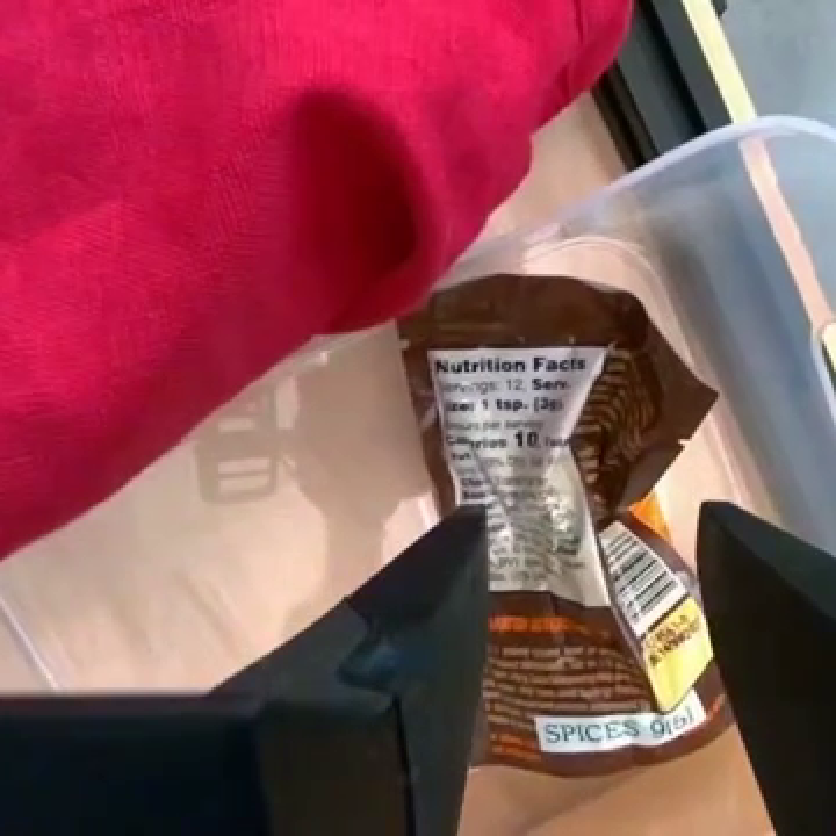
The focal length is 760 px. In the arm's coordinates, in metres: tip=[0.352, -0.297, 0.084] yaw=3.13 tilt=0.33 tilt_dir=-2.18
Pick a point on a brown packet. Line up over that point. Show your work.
Brown packet: at (551, 535)
Spot straight below the gripper: (507, 474)
Error right in the image ≈ 0.010 m
Error up in the image ≈ -0.014 m
Image right, in the arm's axes = (cos(yaw), sin(yaw)) = (cos(3.13), sin(3.13)) = (-1.000, 0.012)
Image up, in the arm's axes = (-sin(yaw), cos(yaw)) = (-0.012, -1.000)
Move = error right · image right + error up · image up = 0.010 · (-1.000, 0.012) + (-0.014) · (-0.012, -1.000) = (-0.010, 0.014) m
Target = tip + move = (0.352, -0.297) + (-0.010, 0.014) = (0.342, -0.283) m
Length of the move = √((-0.010)² + 0.014²) = 0.017 m
Lined up already (within 0.02 m)? 0.017 < 0.02, so yes
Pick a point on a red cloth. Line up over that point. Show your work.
Red cloth: at (121, 210)
Spot straight below the gripper: (507, 474)
Error right in the image ≈ -0.057 m
Error up in the image ≈ 0.044 m
Image right, in the arm's axes = (cos(yaw), sin(yaw)) = (cos(3.13), sin(3.13)) = (-1.000, 0.012)
Image up, in the arm's axes = (-sin(yaw), cos(yaw)) = (-0.012, -1.000)
Move = error right · image right + error up · image up = -0.057 · (-1.000, 0.012) + 0.044 · (-0.012, -1.000) = (0.056, -0.045) m
Target = tip + move = (0.352, -0.297) + (0.056, -0.045) = (0.408, -0.342) m
Length of the move = √(0.056² + (-0.045)²) = 0.072 m
Lined up already (within 0.02 m)? 0.072 ≥ 0.02, so no
